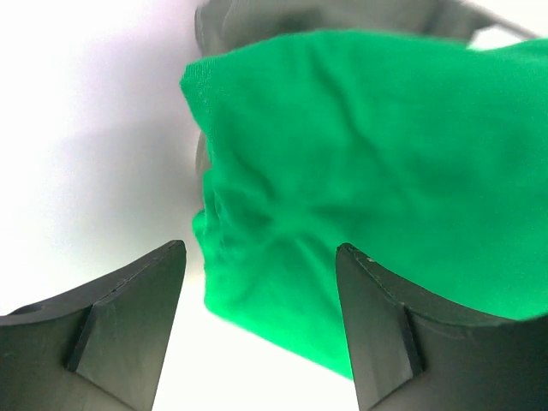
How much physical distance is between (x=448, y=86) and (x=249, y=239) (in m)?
0.122

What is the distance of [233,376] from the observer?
28.4 cm

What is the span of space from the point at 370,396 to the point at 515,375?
0.062m

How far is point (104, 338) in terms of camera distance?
80 mm

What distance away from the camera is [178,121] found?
248 mm

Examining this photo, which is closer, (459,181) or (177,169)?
(459,181)

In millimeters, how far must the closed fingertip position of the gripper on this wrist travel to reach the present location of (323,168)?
55

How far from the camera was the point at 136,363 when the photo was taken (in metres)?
0.098

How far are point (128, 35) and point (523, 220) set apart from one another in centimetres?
24.2

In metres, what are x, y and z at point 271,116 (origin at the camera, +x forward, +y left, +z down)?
(0.169, -0.001, -0.048)

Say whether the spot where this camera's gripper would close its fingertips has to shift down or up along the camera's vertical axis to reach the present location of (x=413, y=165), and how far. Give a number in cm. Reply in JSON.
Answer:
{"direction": "up", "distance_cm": 3.9}

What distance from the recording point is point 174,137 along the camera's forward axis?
0.803 ft

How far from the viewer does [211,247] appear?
19.5cm

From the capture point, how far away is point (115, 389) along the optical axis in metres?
0.085

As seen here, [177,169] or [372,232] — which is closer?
[372,232]

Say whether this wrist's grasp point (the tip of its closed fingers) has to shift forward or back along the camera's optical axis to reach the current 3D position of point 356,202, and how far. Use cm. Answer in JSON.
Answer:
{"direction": "forward", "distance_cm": 2.1}

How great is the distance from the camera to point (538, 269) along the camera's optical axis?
148 mm

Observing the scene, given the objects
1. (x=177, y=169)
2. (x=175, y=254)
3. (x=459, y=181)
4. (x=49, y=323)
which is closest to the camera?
(x=49, y=323)

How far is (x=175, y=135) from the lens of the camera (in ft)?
0.805

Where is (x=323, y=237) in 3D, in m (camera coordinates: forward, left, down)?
(0.179, -0.028, 0.014)

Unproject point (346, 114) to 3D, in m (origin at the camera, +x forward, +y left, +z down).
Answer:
(0.163, -0.037, -0.047)

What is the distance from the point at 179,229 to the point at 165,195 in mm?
29

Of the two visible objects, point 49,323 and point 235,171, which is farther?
point 235,171

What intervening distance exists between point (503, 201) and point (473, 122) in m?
0.038

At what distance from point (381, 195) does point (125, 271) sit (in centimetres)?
12.2

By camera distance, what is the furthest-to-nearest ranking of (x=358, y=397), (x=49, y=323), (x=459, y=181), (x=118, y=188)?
(x=118, y=188), (x=459, y=181), (x=358, y=397), (x=49, y=323)

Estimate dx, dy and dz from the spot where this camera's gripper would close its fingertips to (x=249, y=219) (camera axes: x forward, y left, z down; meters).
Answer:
(0.033, 0.006, -0.012)
